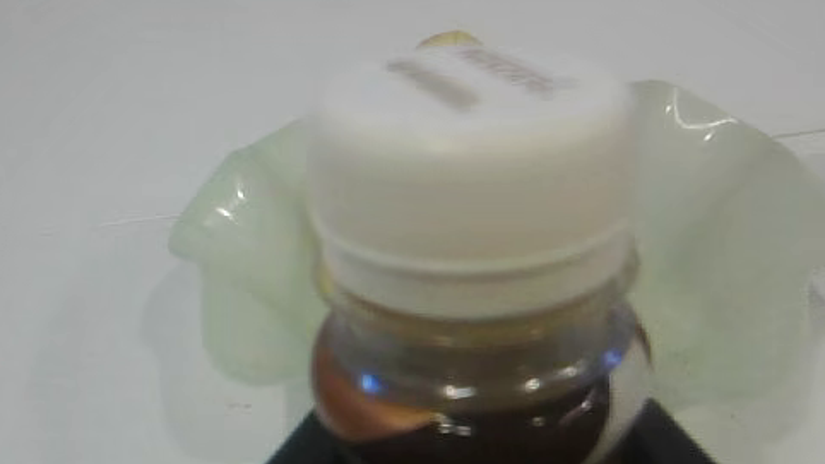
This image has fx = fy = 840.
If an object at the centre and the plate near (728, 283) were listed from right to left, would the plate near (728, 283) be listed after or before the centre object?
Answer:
before
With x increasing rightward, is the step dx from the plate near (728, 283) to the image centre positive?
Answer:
no
